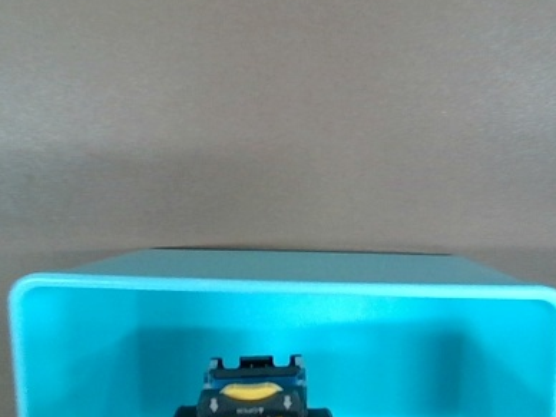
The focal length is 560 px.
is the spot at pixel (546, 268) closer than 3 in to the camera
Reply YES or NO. NO.
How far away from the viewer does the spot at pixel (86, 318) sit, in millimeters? Close to 176 mm.
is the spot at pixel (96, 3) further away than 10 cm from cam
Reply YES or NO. YES.
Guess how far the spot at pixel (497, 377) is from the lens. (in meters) 0.173 m.
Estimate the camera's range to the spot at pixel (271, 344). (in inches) Roughly 8.3 in from the viewpoint.
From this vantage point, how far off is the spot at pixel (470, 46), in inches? The camera is 7.6 in from the spot at pixel (470, 46).
